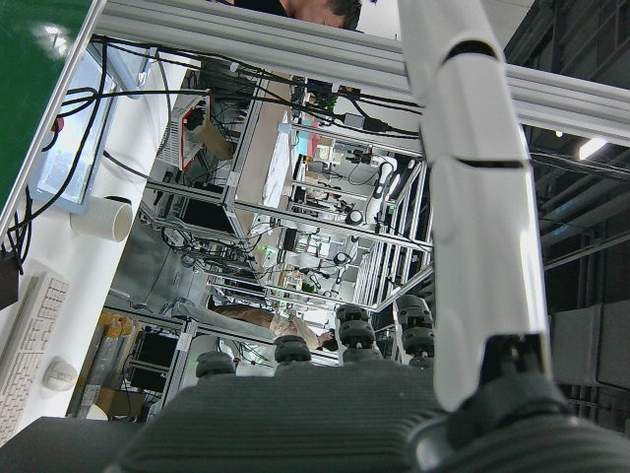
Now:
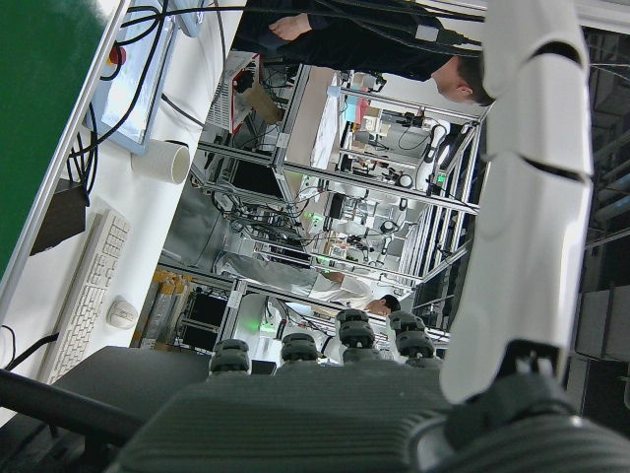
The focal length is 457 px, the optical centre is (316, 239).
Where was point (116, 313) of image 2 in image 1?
[53, 376]
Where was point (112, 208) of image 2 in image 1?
[49, 269]
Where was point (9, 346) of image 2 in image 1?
out of view
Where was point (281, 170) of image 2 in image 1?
[231, 209]
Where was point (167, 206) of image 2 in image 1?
[109, 263]
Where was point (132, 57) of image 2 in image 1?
[70, 128]
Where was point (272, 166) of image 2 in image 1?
[222, 204]
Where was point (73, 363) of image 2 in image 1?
[4, 434]
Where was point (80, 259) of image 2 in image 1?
[12, 329]
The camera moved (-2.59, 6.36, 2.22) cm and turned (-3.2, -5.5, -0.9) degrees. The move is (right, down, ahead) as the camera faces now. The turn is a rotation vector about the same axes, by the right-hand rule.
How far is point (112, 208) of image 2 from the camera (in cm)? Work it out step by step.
Same point in image 1: (49, 269)
Lens distortion: small
With the camera's turn undone = (49, 269) rotated by (3.2, 5.5, 0.9) degrees = (105, 239)
Shift in y = 239 - 208 = 31 px
Pixels from centre = 239 - 239 = 0 px
Depth = (focal length * move down - pixels from centre * move ahead) / shift = (457 * 6.36 - 0 * 2.22) / 31 = (2906.52 - 0) / 31 = 2906.52 / 31 = 93.8 cm
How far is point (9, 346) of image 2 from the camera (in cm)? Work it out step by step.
Same point in image 1: out of view, so can't triangulate
Depth ~ 72.4 cm
